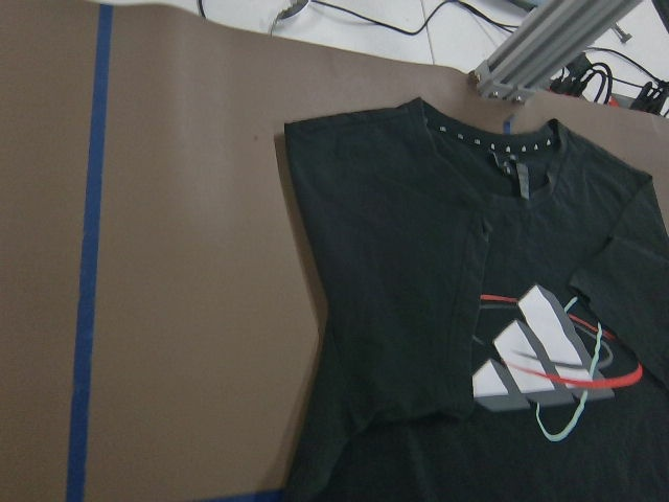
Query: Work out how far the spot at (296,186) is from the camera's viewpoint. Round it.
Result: 16in
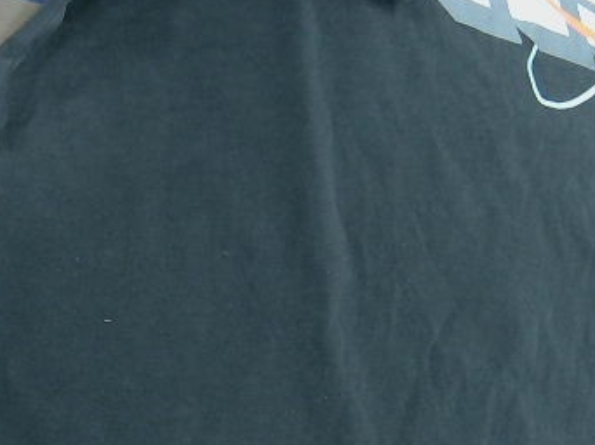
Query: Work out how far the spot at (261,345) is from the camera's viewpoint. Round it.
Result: 12in
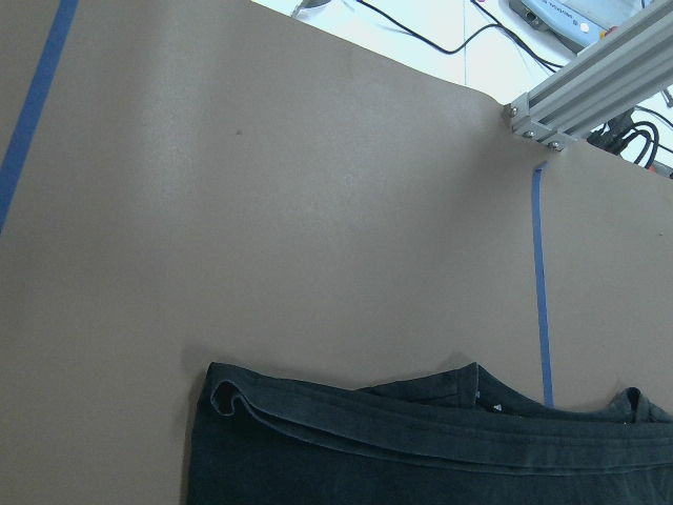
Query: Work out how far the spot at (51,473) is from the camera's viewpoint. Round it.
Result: 9in
